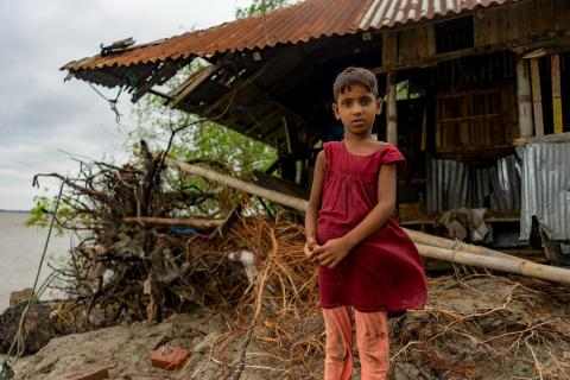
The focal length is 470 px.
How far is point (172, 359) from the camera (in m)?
4.238
